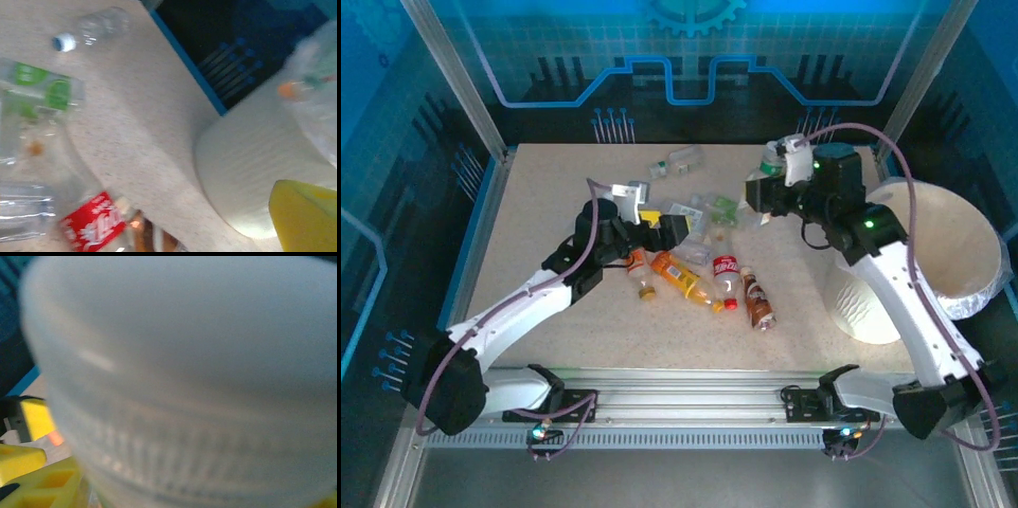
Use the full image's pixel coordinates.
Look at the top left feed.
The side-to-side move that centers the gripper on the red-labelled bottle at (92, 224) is 4 cm left.
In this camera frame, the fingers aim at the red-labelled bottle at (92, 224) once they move down.
